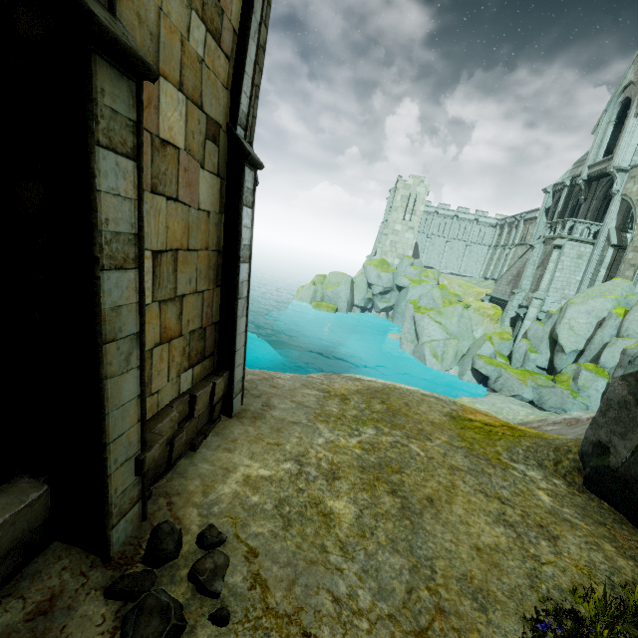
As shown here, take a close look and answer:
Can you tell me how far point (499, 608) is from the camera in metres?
4.61

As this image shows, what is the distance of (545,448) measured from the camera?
8.55 m

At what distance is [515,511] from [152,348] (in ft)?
25.1

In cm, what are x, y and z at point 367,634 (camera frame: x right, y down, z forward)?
(60, 390, 394)

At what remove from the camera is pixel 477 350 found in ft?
91.5

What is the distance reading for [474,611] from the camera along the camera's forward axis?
4.51m

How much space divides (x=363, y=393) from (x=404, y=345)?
23.3 metres

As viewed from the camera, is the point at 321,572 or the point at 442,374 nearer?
the point at 321,572

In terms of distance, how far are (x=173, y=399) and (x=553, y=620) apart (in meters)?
6.67

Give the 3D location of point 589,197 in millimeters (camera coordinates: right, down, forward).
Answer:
(23982, -10732, 28266)

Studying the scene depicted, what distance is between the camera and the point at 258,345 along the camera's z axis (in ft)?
91.1

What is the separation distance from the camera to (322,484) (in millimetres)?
6199

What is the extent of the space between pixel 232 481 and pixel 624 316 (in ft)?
79.7

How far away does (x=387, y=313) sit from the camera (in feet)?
165

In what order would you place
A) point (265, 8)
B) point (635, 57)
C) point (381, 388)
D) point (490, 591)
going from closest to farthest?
point (490, 591) → point (265, 8) → point (381, 388) → point (635, 57)

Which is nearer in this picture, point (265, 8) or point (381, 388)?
point (265, 8)

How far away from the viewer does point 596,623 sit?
444 centimetres

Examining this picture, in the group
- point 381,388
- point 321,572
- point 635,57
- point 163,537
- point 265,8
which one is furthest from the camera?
point 635,57

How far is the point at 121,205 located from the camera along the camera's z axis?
3436 millimetres

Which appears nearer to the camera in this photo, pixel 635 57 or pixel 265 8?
pixel 265 8

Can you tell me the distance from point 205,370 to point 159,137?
14.2ft

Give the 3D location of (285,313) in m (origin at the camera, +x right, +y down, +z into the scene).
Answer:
(-4.95, -0.81, 47.31)

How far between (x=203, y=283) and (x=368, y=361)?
27937 mm
